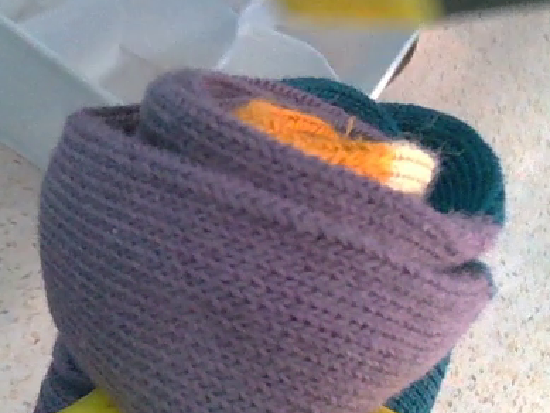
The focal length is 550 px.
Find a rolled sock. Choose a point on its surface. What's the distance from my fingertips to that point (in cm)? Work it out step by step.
Where the fingertips would meet: pixel (227, 412), depth ≈ 9.3 cm
Rolled sock: pixel (249, 269), depth ≈ 5.6 cm
Forward = object depth - fingertip depth = 5.6 - 9.3 = -3.7 cm
Right of the fingertips ≈ 0.2 cm
Down from the fingertips ≈ -2.8 cm
Distance = √(forward² + right² + down²) = √((-3.7)² + 0.2² + (-2.8)²) = 4.6 cm
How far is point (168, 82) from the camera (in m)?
0.063
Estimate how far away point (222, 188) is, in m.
0.056
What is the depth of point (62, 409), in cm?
7.7
